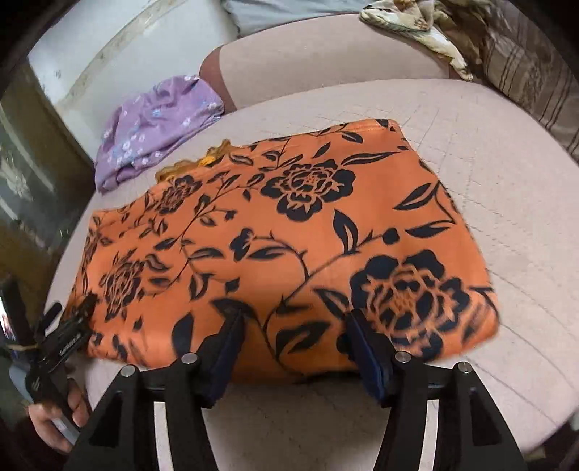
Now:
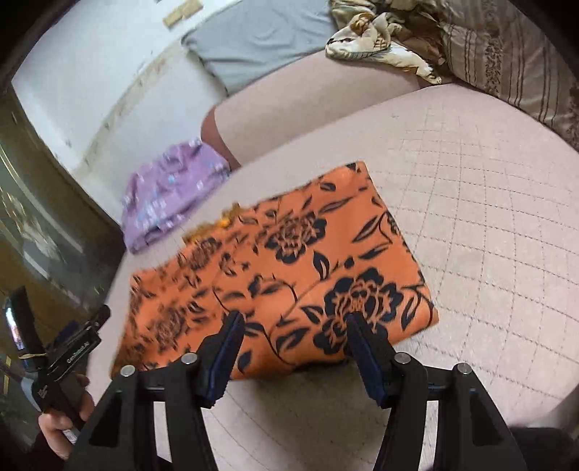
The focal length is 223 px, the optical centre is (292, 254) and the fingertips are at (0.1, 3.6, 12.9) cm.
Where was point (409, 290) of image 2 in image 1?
[477, 293]
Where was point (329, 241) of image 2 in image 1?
[359, 201]
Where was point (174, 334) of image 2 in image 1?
[125, 296]
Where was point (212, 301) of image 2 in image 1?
[178, 257]
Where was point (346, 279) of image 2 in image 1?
[386, 259]
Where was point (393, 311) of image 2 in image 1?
[457, 318]
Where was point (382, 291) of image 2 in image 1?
[443, 288]
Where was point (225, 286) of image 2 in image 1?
[198, 239]
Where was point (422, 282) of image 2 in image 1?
[490, 285]
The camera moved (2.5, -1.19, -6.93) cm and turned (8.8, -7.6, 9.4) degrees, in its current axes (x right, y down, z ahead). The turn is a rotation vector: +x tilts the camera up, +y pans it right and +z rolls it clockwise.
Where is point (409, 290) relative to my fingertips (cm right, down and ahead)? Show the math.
In image 1: (477, 293)
Lens distortion: too large to triangulate
Estimated depth ~ 13.5 cm
Right of the camera ~ 7.9 cm
Down from the camera ~ 2.4 cm
Offset = (right, down, depth) - fingertips = (7.9, 2.4, 13.5) - (0.1, 3.6, 12.9) = (7.8, -1.2, 0.6) cm
If I closed now, would that point be between the fingertips? no
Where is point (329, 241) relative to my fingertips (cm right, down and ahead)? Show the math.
In image 1: (359, 201)
Lens distortion: small
With the camera's turn undone = (359, 201) rotated by (-8.8, 7.6, -9.4) degrees = (383, 222)
Parallax in x = 383 - 329 = 54 px
Pixels from centre = 383 - 292 = 91 px
Depth = (focal length * move right - pixels from centre * move ahead) / parallax = (223 * 2.5 - 91 * (-6.93)) / 54 = (557.5 - (-630.63)) / 54 = 1188.13 / 54 = 22.0 cm
Right of the camera = (x - centre x) * depth / focal length = (329 - 292) * 22.0 / 223 = 3.7 cm
Down from the camera = (y - centre y) * depth / focal length = (241 - 254) * 22.0 / 223 = -1.3 cm
Offset = (right, down, depth) - fingertips = (3.7, -1.3, 22.0) - (0.1, 3.6, 12.9) = (3.6, -4.9, 9.1) cm
If I closed now, would that point be between the fingertips? no
